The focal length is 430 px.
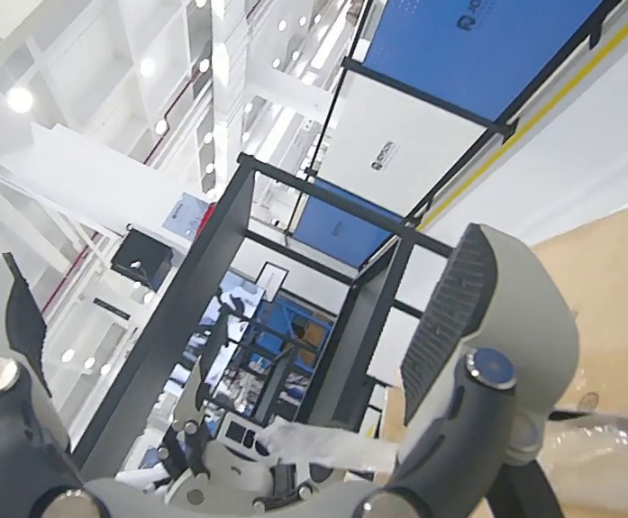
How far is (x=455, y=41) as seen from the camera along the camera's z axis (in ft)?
8.18

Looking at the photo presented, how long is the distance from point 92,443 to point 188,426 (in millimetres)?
457

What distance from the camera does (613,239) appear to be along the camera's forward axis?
0.53 m

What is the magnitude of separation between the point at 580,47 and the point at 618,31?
286 mm

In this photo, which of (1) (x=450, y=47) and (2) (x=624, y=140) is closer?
(2) (x=624, y=140)

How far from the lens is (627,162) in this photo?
64.66 inches

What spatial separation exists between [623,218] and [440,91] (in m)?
2.59

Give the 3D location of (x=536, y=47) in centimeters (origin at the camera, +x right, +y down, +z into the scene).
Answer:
(118.3, -110.5, 234.9)

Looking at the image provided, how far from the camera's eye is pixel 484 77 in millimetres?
2651

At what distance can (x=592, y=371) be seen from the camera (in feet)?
1.58

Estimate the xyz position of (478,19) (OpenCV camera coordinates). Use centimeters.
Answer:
(88.4, -126.1, 232.1)

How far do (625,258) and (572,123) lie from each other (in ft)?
6.46

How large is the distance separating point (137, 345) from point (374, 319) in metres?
0.40

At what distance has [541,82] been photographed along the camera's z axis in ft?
8.21

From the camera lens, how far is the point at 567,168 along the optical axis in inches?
80.20

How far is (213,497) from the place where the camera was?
305mm

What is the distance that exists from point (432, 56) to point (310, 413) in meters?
2.38

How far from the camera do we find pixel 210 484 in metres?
0.31

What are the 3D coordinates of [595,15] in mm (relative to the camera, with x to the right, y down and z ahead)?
(1341, -1138, 2083)
